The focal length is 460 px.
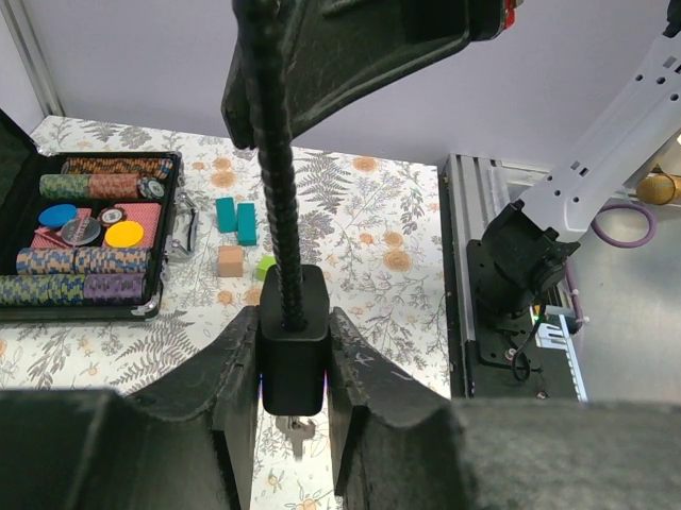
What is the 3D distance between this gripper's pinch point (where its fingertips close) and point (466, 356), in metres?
0.45

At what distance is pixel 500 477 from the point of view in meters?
0.03

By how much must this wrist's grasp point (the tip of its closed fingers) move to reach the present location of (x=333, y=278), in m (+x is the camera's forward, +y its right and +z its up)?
(0.465, 0.005, -0.012)

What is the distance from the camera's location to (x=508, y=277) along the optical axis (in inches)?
21.53

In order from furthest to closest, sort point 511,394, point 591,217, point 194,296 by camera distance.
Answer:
1. point 194,296
2. point 511,394
3. point 591,217

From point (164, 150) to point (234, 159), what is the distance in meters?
0.12

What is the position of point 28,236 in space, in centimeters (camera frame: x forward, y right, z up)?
(57.1, -41.7, 2.5)

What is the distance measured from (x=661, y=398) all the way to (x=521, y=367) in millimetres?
160

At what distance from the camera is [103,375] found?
482mm

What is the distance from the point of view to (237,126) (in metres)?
0.11

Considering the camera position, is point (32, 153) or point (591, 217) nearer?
point (591, 217)

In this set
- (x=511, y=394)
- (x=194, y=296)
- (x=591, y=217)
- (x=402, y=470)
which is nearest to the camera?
(x=402, y=470)

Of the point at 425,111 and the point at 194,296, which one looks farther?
the point at 425,111

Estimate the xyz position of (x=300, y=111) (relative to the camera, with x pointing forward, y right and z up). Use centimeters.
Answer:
(11.5, -1.0, 3.6)

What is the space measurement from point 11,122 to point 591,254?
866 millimetres

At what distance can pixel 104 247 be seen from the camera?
54.6cm

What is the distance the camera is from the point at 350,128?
2.632ft

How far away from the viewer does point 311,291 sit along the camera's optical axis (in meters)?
0.13

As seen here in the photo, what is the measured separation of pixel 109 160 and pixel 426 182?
502 millimetres

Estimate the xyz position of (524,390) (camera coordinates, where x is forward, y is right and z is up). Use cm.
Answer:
(53.1, 20.5, -15.3)

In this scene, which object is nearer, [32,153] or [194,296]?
[194,296]

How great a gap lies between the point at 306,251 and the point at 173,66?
1.311 feet

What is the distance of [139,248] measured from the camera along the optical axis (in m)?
0.55

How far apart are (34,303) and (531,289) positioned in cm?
56.5

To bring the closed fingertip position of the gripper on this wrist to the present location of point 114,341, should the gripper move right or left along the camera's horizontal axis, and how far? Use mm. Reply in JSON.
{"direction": "left", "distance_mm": 249}

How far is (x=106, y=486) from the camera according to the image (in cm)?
3.7

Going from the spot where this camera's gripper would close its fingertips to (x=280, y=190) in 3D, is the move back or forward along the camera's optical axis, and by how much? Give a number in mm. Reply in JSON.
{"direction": "back", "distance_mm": 61}
